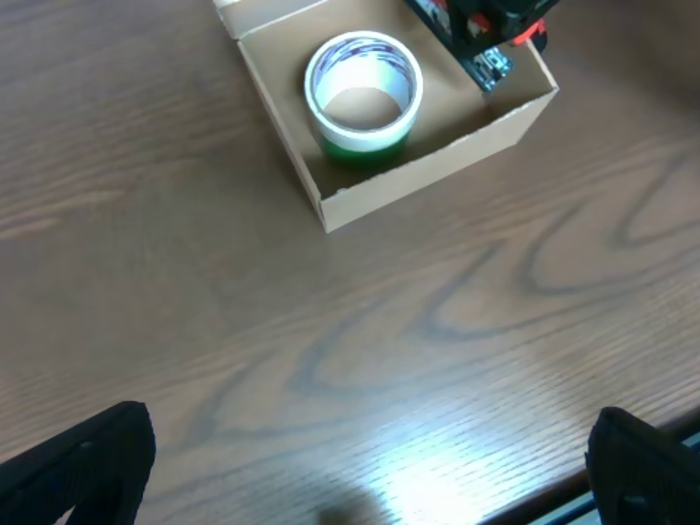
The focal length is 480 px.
- tip-to-white tape roll offset: 0.5 centimetres left, 5.2 centimetres up, 35.1 centimetres forward
